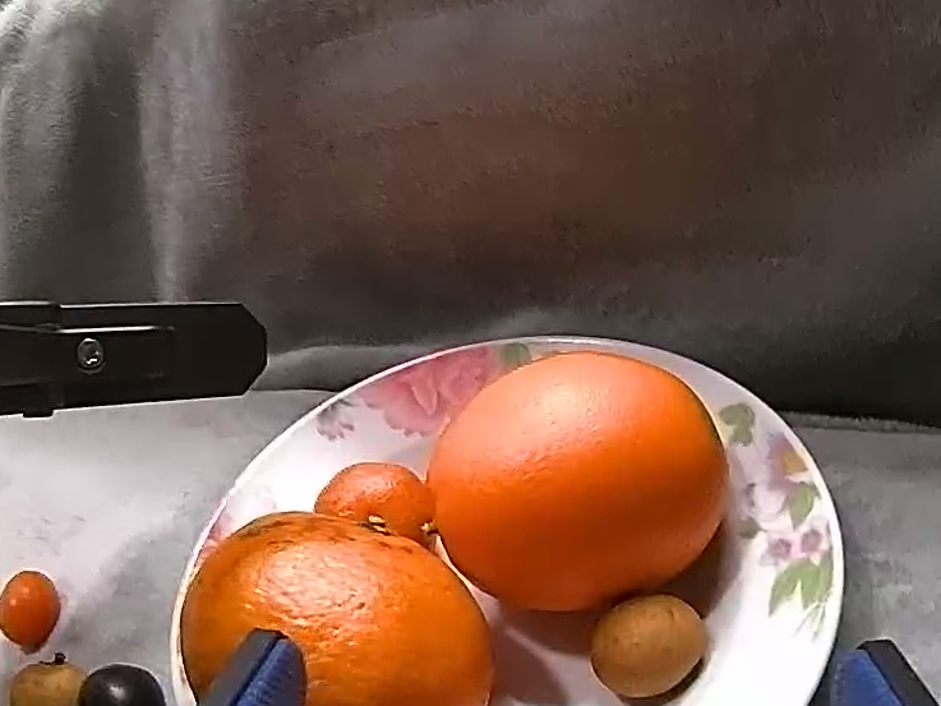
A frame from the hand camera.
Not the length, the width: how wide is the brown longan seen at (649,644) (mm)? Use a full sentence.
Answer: The physical width of the brown longan seen at (649,644) comes out to 28 millimetres.
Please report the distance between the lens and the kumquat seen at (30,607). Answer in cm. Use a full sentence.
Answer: The distance between the lens and the kumquat seen at (30,607) is 22.5 centimetres.
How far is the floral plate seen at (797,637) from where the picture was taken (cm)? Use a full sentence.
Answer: The floral plate seen at (797,637) sits 16.7 centimetres from the camera.
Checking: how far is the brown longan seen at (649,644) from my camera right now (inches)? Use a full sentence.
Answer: Relative to the camera, the brown longan seen at (649,644) sits at a depth of 7.0 inches.
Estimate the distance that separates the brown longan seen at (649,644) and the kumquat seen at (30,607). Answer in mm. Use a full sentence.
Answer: The segment joining the brown longan seen at (649,644) and the kumquat seen at (30,607) has a length of 213 millimetres.
